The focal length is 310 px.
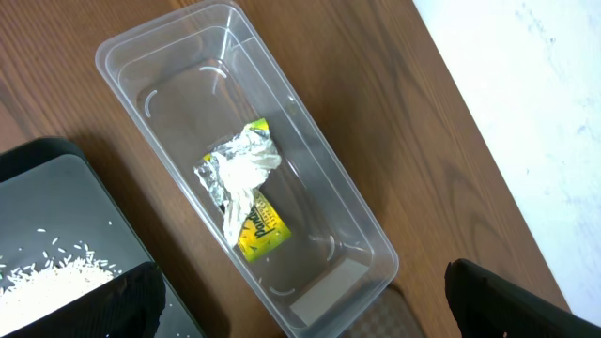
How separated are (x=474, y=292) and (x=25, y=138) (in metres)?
0.38

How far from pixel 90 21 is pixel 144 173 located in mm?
172

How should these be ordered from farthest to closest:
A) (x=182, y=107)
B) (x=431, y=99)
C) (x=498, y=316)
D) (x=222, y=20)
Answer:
(x=431, y=99) → (x=182, y=107) → (x=222, y=20) → (x=498, y=316)

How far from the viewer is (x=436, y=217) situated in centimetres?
45.9

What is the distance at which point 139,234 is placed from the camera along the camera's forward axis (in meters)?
0.32

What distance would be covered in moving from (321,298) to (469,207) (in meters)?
0.30

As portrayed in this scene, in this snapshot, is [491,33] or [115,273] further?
[491,33]

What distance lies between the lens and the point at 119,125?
320mm

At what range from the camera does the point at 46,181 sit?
290 millimetres

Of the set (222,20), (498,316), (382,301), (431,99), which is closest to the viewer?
(498,316)

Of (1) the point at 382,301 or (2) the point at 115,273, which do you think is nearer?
(2) the point at 115,273

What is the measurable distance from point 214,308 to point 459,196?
39.1 centimetres

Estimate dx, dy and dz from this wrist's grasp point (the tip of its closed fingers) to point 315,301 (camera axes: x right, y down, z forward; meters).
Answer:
(0.016, 0.111, 0.237)

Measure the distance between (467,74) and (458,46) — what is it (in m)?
0.04

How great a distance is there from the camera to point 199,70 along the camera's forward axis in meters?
0.35

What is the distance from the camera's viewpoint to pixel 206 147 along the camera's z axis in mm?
348

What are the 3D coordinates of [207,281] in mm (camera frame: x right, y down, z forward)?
(-105, 122, 334)

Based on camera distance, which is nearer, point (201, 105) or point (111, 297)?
point (111, 297)

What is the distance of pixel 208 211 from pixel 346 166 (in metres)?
0.19

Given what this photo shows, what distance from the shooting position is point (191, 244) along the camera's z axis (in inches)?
13.07

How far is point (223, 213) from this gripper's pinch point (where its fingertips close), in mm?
235

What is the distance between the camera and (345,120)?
0.42 m

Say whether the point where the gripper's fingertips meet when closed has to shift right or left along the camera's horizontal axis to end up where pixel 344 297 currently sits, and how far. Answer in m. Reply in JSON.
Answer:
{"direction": "right", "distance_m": 0.044}

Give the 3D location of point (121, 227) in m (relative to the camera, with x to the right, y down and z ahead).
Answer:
(-0.183, 0.059, 0.307)

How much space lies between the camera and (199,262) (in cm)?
33.3

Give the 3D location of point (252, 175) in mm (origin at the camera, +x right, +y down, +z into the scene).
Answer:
(-51, 5, 312)

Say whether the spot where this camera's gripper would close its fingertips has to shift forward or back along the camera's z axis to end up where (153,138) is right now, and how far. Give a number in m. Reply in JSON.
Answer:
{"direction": "forward", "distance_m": 0.174}
